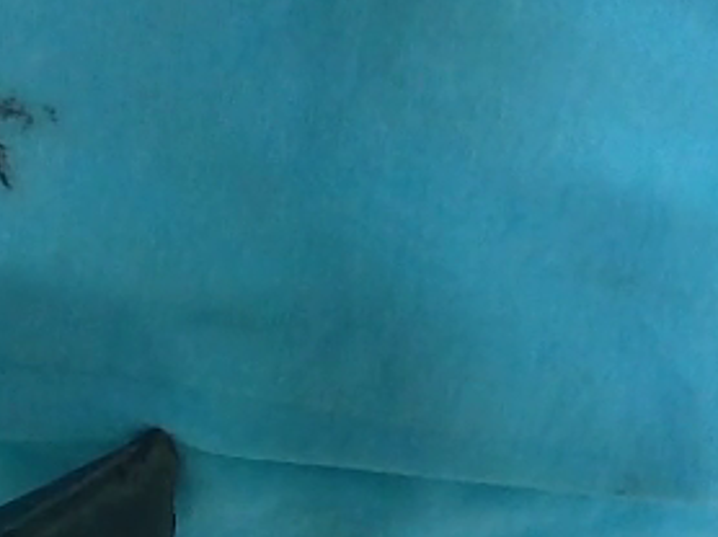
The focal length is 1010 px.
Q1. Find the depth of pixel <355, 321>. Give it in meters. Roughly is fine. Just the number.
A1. 0.16

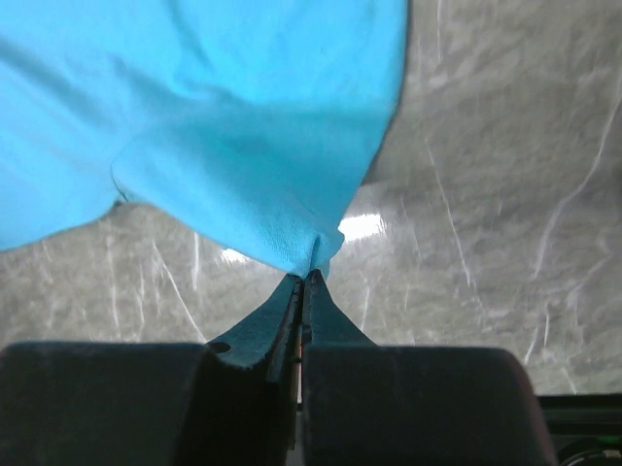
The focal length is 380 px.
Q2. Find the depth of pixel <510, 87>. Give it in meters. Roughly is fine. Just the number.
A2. 0.19

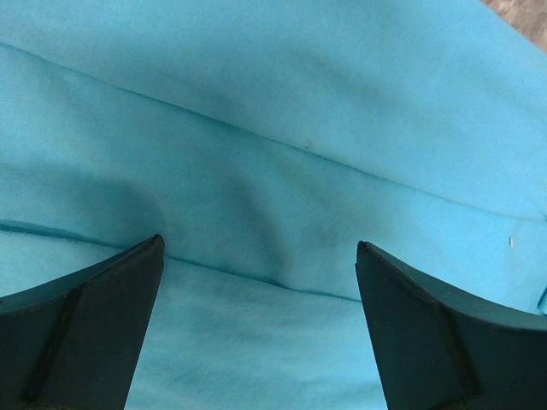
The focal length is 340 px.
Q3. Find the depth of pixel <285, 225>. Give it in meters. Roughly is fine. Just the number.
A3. 0.17

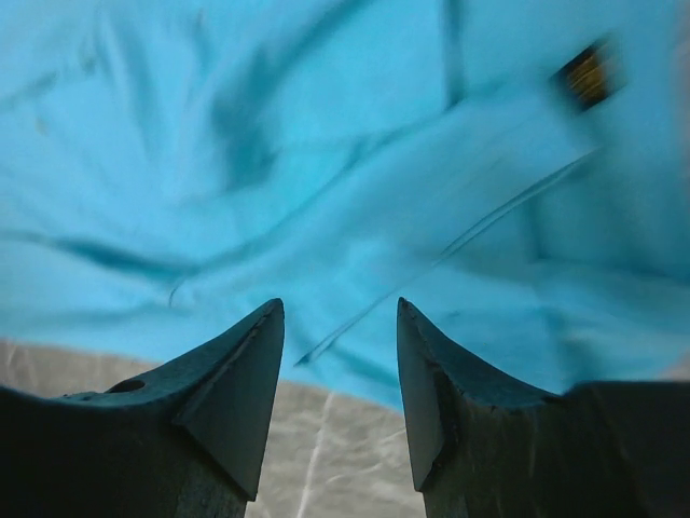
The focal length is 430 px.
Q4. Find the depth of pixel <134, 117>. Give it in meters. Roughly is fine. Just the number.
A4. 0.21

